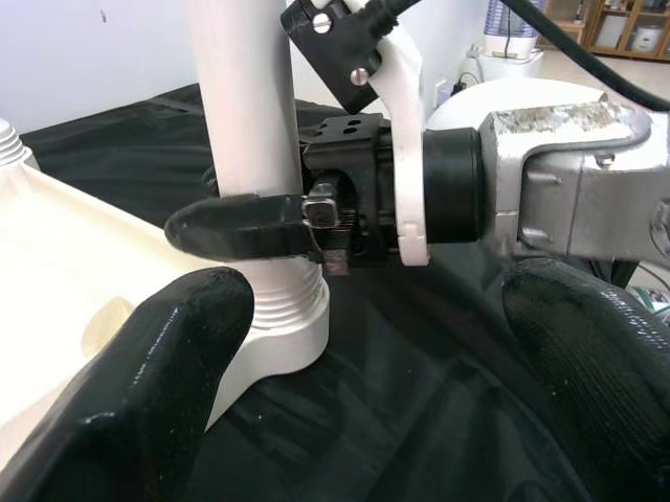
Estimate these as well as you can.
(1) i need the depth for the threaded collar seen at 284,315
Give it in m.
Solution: About 0.219 m.
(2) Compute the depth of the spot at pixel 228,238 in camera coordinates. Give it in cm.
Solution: It's about 15.4 cm away.
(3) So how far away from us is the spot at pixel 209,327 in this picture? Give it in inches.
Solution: 3.1 in.
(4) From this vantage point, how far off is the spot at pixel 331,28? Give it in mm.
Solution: I'd estimate 127 mm.
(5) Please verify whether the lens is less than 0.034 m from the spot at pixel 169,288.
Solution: no
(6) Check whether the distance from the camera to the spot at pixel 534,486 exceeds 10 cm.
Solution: yes
